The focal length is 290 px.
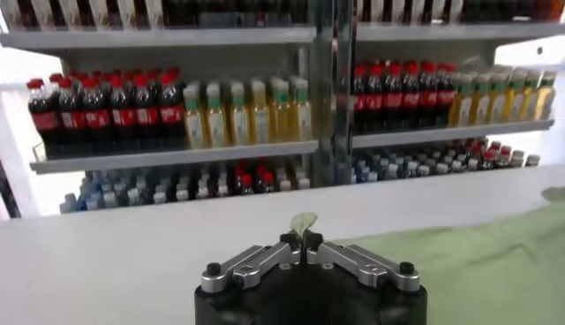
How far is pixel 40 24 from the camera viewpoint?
31.54 inches

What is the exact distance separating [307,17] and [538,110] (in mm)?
992

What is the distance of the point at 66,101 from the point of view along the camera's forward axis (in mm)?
848

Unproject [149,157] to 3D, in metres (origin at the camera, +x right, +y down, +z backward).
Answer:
(-0.418, -0.030, -0.914)

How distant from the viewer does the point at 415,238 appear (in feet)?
1.124

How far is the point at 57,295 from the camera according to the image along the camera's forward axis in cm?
27.3

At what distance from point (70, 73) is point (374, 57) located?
123.2 centimetres

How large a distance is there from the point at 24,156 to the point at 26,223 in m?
1.422

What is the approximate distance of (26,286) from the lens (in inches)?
11.21

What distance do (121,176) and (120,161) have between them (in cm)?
23.6

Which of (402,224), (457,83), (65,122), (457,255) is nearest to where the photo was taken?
(457,255)

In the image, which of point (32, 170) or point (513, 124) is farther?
point (513, 124)

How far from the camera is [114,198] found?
0.962 metres

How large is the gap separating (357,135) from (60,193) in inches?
59.90

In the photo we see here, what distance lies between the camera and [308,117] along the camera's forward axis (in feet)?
3.228

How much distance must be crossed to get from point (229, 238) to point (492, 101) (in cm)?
118.3

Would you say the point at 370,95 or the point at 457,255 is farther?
the point at 370,95

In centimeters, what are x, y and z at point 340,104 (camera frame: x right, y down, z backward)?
(17.4, -18.8, -87.8)

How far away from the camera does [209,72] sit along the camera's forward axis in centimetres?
118.9

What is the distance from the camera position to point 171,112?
0.906m

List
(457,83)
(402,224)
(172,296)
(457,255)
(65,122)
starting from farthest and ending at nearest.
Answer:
(457,83), (65,122), (402,224), (457,255), (172,296)

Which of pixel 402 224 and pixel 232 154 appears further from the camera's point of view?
pixel 232 154

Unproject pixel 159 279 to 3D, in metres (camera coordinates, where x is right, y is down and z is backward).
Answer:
(-0.124, 0.113, -0.291)
